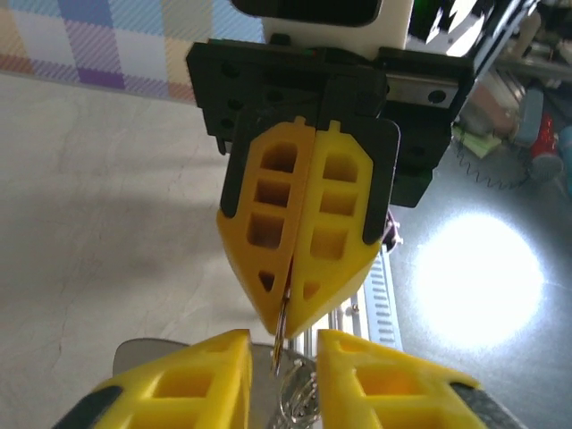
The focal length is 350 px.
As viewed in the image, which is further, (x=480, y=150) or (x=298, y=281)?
(x=480, y=150)

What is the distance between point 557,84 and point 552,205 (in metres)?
0.608

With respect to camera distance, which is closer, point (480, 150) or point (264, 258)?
point (264, 258)

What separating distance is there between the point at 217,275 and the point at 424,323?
267mm

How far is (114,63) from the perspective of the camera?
2.218 ft

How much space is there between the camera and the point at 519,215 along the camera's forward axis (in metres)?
0.592

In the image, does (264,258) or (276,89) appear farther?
(276,89)

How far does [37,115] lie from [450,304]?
687mm

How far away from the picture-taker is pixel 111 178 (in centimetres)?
50.5

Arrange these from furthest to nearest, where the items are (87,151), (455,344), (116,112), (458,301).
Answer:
(116,112) > (87,151) > (458,301) > (455,344)

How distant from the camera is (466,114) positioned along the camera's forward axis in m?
0.698

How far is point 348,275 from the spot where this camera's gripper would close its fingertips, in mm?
27

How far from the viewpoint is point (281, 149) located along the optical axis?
110 millimetres

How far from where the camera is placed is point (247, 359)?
0.086 meters

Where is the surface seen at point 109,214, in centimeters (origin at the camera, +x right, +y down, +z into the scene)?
(-22.9, -0.1, 46.6)

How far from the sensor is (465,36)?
0.388 m

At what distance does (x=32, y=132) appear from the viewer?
0.535 meters

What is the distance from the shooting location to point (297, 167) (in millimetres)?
106

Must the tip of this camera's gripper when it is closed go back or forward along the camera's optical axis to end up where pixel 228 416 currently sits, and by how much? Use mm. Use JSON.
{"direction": "back", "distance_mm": 32}

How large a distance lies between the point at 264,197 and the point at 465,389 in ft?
0.235

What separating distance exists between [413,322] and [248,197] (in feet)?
1.328

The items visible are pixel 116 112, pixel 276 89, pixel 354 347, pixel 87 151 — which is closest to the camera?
pixel 354 347

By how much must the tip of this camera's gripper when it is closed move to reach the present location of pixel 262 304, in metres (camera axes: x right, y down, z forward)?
(-0.006, -0.010, 0.007)

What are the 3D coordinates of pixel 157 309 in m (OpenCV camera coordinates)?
(-0.140, 0.107, 0.398)

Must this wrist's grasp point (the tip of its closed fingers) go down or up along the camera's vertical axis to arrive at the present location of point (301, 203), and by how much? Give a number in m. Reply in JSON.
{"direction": "up", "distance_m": 0.039}

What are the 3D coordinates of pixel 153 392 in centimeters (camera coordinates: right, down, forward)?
(-2.4, 3.3, 6.5)

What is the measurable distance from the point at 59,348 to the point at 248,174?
36.3 centimetres
